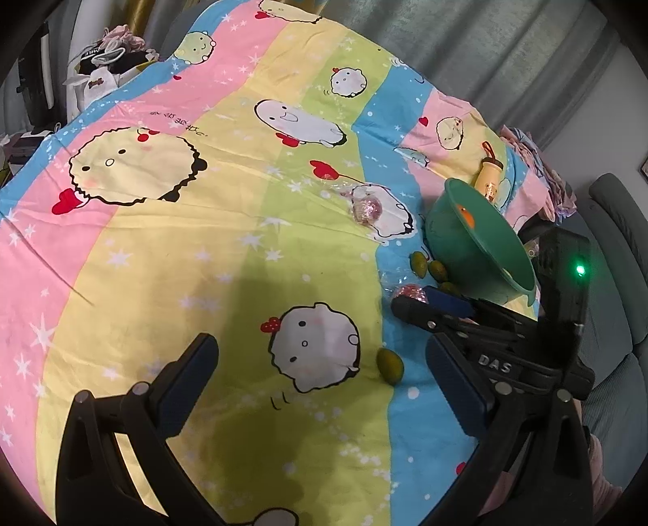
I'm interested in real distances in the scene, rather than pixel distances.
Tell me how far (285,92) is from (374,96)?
19.0 centimetres

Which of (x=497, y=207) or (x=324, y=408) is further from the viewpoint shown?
(x=497, y=207)

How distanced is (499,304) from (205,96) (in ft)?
1.713

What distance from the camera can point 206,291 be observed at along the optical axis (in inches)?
6.02

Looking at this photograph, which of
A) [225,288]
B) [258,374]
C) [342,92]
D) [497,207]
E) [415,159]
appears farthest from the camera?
[497,207]

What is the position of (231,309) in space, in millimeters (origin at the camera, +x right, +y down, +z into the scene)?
(-62, 30, 155)

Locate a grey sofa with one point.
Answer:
[616, 243]

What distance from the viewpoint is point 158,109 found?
0.226 meters

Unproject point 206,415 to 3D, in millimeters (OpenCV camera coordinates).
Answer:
(-65, 83, 107)

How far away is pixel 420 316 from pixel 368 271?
0.077 meters

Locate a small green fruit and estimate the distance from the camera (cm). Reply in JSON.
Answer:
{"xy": [390, 366], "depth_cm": 16.9}

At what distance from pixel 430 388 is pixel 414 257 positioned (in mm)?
144

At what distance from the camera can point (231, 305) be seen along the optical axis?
156 mm

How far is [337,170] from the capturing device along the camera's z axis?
31.9cm

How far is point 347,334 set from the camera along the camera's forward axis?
0.184 meters

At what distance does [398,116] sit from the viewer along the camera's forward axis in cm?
47.1

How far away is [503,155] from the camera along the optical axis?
557 millimetres

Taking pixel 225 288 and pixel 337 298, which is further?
pixel 337 298

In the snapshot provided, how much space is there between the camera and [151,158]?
0.611 feet
